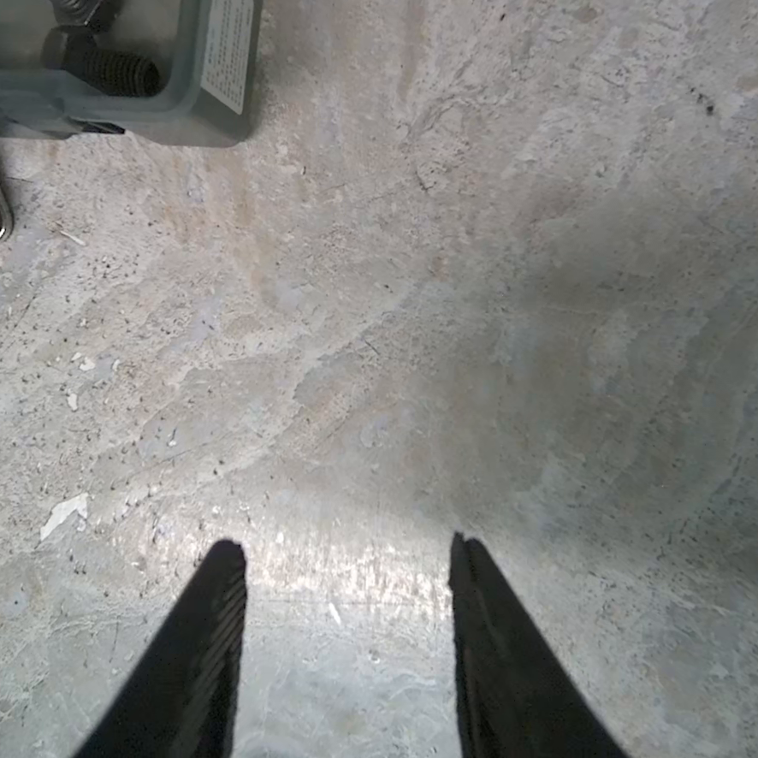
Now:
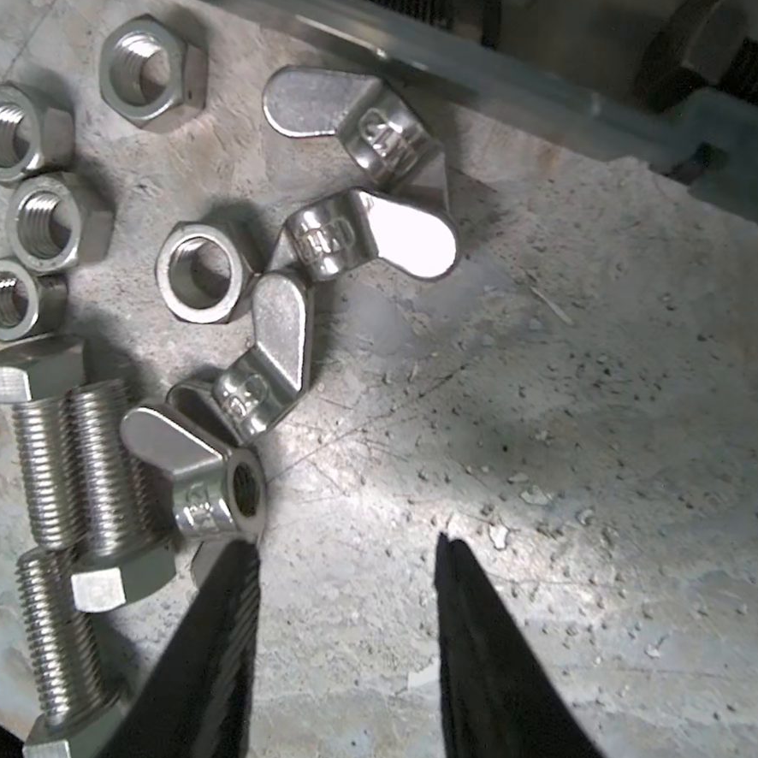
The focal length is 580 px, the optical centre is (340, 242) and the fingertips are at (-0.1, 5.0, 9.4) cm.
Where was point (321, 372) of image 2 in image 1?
out of view
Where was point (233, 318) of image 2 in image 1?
out of view
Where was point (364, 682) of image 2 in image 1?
[15, 549]
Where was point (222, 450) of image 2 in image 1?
out of view
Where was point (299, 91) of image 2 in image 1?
out of view
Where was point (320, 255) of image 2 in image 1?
out of view
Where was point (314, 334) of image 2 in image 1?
out of view
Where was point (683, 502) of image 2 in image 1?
[164, 331]
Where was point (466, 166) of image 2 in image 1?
[15, 173]
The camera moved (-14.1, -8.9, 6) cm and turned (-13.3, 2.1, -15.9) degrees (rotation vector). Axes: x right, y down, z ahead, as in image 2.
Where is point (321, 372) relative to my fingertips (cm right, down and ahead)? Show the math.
In image 1: out of view, so can't triangulate
Estimated depth ≈ 14.7 cm
Right of the camera ≈ -0.5 cm
Down from the camera ≈ 3.1 cm
From the fingertips = (right, down, depth) - fingertips = (-0.5, 3.1, 14.7) - (-0.1, 5.0, 9.4) = (-0.4, -1.9, 5.3) cm
Is that point where the fingertips would close? no
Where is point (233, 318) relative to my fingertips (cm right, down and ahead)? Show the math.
In image 1: out of view, so can't triangulate
Estimated depth ≈ 14.3 cm
Right of the camera = (x - centre x) · depth / focal length = (233 - 340) · 14.3 / 580 = -2.6 cm
Down from the camera = (y - centre y) · depth / focal length = (318 - 242) · 14.3 / 580 = 1.9 cm
From the fingertips = (right, down, depth) - fingertips = (-2.6, 1.9, 14.3) - (-0.1, 5.0, 9.4) = (-2.5, -3.1, 4.9) cm
Is that point where the fingertips would close? no
